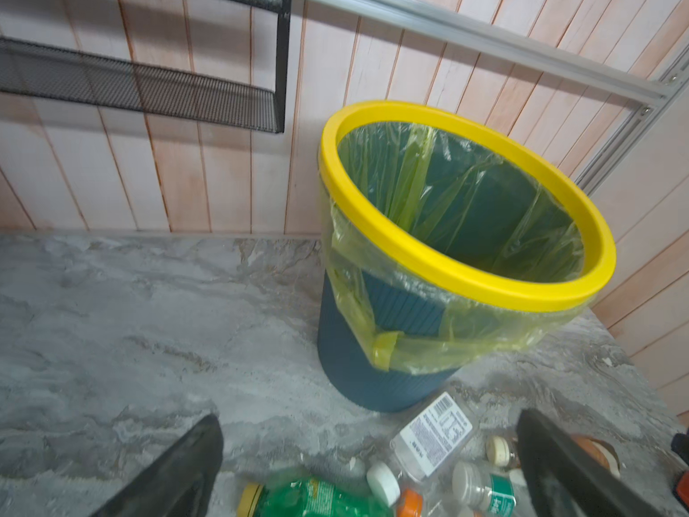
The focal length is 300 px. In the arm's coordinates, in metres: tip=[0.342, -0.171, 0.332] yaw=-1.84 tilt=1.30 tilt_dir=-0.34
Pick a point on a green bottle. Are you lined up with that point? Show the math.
Green bottle: pixel (305, 497)
Going straight down, the gripper lands: below the image
Offset right in the image ~ 0.006 m
Offset up in the image ~ 0.039 m
Image right, in the arm's axes = (cos(yaw), sin(yaw)) = (cos(-1.84), sin(-1.84)) = (-0.266, -0.964)
Image up, in the arm's axes = (-sin(yaw), cos(yaw)) = (0.964, -0.266)
Move = offset right * image right + offset up * image up = 0.006 * (-0.266, -0.964) + 0.039 * (0.964, -0.266) = (0.036, -0.016) m
New position = tip + move = (0.342, -0.171) + (0.036, -0.016) = (0.378, -0.187) m
Length of the move = sqrt(0.036**2 + (-0.016)**2) = 0.039 m
Lined up (within 0.02 m)? 0.039 >= 0.02, so no
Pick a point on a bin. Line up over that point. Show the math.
Bin: pixel (469, 248)
Going straight down, the gripper lands: below the image
Offset right in the image ~ 0.183 m
Offset up in the image ~ 0.283 m
Image right, in the arm's axes = (cos(yaw), sin(yaw)) = (cos(-1.84), sin(-1.84)) = (-0.266, -0.964)
Image up, in the arm's axes = (-sin(yaw), cos(yaw)) = (0.964, -0.266)
Move = offset right * image right + offset up * image up = 0.183 * (-0.266, -0.964) + 0.283 * (0.964, -0.266) = (0.224, -0.252) m
New position = tip + move = (0.342, -0.171) + (0.224, -0.252) = (0.566, -0.423) m
Length of the move = sqrt(0.224**2 + (-0.252)**2) = 0.337 m
Lined up already (within 0.02 m)? 0.337 >= 0.02, so no
